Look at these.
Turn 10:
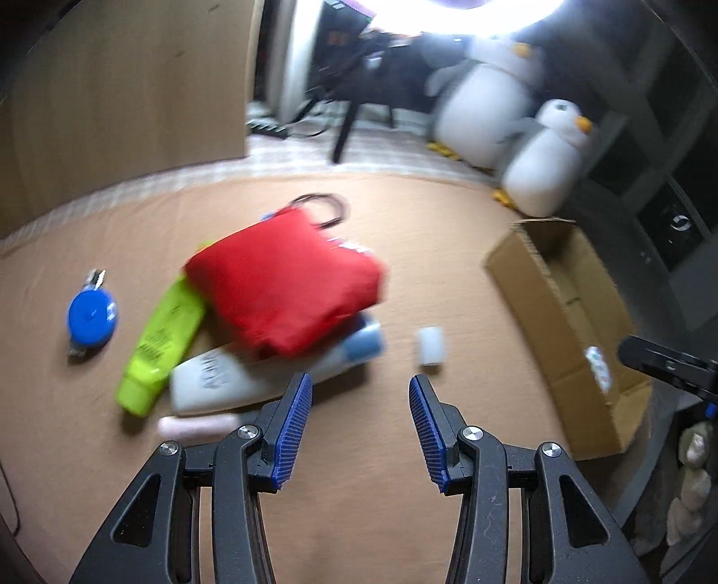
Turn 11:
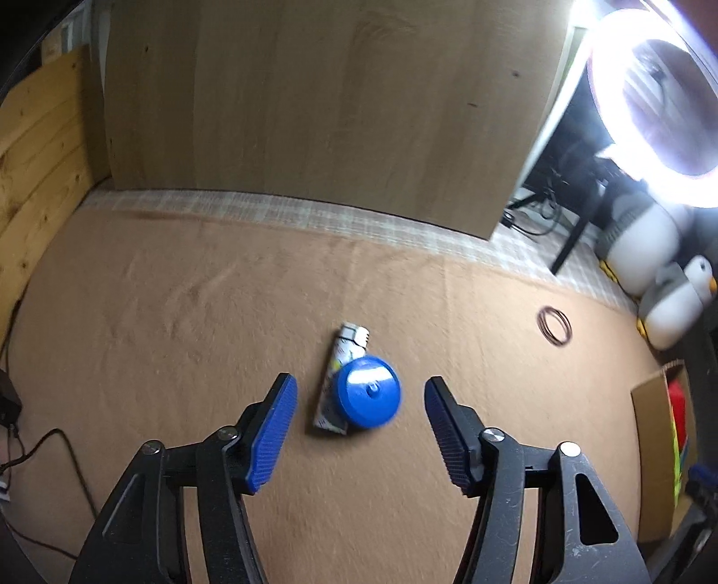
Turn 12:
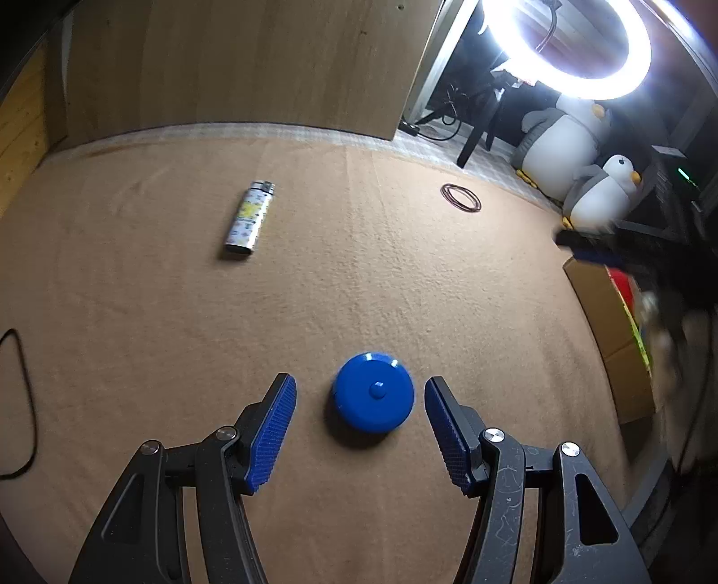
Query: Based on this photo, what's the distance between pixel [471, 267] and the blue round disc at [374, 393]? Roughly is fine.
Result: Estimated: 17 cm.
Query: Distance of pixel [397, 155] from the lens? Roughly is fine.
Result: It's 33 cm away.
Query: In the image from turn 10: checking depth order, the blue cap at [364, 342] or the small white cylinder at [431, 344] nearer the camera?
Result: The blue cap sits closer.
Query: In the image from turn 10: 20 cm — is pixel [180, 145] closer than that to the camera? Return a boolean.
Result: false
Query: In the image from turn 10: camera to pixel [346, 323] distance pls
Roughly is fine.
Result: Looks like 17 cm.
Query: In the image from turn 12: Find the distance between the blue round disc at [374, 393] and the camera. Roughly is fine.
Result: That's 15 cm.
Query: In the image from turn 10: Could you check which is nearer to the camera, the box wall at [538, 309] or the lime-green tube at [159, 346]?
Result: That would be the lime-green tube.
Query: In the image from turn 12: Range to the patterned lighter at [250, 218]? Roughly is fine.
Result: That's 20 cm.
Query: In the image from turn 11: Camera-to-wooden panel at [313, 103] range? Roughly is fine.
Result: It's about 21 cm away.
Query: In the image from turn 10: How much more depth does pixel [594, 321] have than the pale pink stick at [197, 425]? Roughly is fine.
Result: That's about 15 cm.
